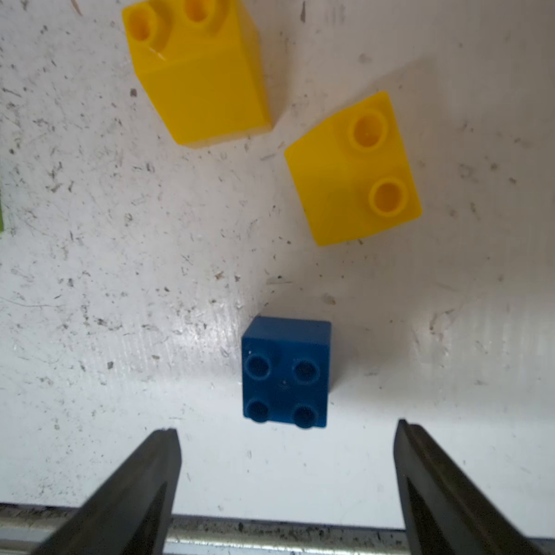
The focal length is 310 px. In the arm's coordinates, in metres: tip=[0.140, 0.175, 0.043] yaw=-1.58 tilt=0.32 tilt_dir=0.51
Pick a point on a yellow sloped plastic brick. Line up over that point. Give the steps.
Yellow sloped plastic brick: at (349, 168)
Where the gripper would land: (291, 408)
Offset right in the picture ~ 0.017 m
Offset up in the picture ~ 0.077 m
Picture right, in the arm's axes = (cos(yaw), sin(yaw)) = (cos(-1.58), sin(-1.58)) = (-0.009, -1.000)
Picture up, in the arm's axes = (-sin(yaw), cos(yaw)) = (1.000, -0.009)
Move = offset right * picture right + offset up * picture up = 0.017 * (-0.009, -1.000) + 0.077 * (1.000, -0.009) = (0.077, -0.018) m
Target = tip + move = (0.140, 0.175) + (0.077, -0.018) = (0.217, 0.157) m
Distance to move = sqrt(0.077**2 + (-0.018)**2) = 0.079 m
Already lined up (within 0.02 m)? 0.079 >= 0.02, so no
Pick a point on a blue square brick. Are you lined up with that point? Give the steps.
Blue square brick: at (285, 345)
Where the gripper would land: (291, 408)
Offset right in the picture ~ -0.002 m
Offset up in the picture ~ 0.023 m
Picture right, in the arm's axes = (cos(yaw), sin(yaw)) = (cos(-1.58), sin(-1.58)) = (-0.009, -1.000)
Picture up, in the arm's axes = (-sin(yaw), cos(yaw)) = (1.000, -0.009)
Move = offset right * picture right + offset up * picture up = -0.002 * (-0.009, -1.000) + 0.023 * (1.000, -0.009) = (0.023, 0.002) m
Target = tip + move = (0.140, 0.175) + (0.023, 0.002) = (0.163, 0.177) m
Distance to move = sqrt(0.023**2 + 0.002**2) = 0.023 m
Lined up (within 0.02 m)? 0.023 >= 0.02, so no
